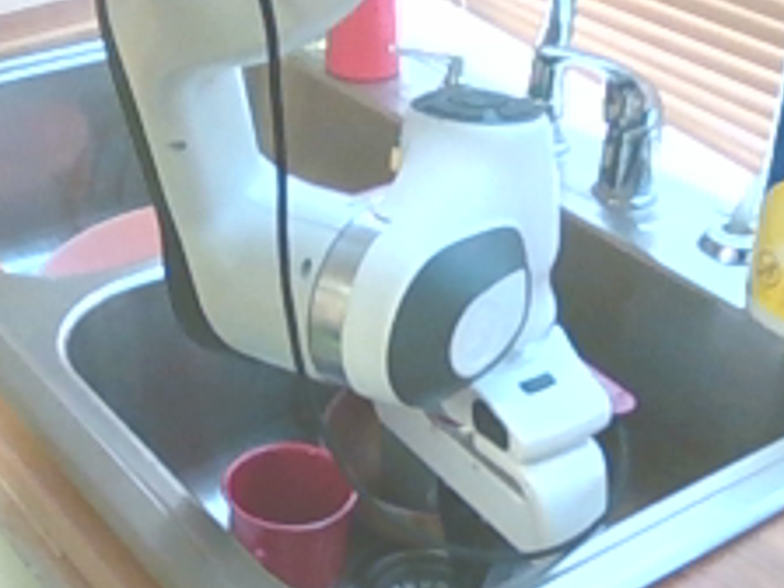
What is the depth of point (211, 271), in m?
0.69
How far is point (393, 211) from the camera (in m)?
0.67
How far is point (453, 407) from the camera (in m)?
0.77
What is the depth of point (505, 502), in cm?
79.4
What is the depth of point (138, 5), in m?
0.54
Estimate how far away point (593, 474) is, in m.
0.76
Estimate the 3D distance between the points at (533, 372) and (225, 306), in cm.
17.7
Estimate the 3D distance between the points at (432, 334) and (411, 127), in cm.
12.0
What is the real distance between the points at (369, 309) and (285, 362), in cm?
6.9
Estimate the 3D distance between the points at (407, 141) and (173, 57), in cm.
17.6
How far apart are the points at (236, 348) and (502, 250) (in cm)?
14.7
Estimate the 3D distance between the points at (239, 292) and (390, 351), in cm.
8.9
